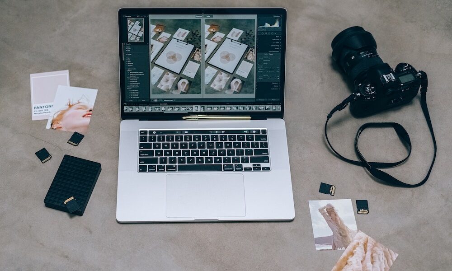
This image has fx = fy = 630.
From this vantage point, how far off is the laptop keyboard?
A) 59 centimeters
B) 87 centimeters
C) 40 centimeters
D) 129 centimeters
D
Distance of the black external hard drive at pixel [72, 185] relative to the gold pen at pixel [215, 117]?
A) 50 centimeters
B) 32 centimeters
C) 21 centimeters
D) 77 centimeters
B
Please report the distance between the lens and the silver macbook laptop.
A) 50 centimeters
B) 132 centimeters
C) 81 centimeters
B
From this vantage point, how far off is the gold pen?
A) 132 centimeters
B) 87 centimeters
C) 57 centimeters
A
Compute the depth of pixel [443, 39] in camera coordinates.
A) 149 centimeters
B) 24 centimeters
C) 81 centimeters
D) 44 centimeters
A
